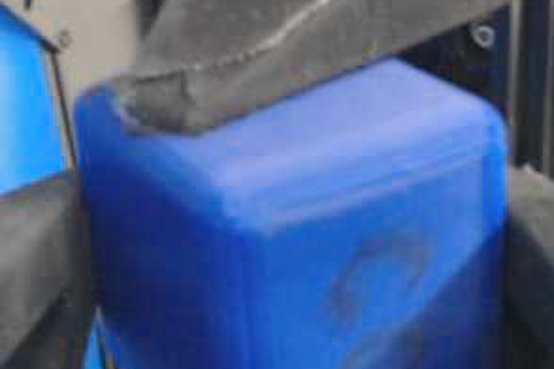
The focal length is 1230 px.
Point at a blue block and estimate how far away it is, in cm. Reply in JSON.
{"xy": [298, 256], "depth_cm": 12.3}
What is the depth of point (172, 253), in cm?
12.7
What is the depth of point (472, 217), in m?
0.133
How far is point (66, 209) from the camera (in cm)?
13.6
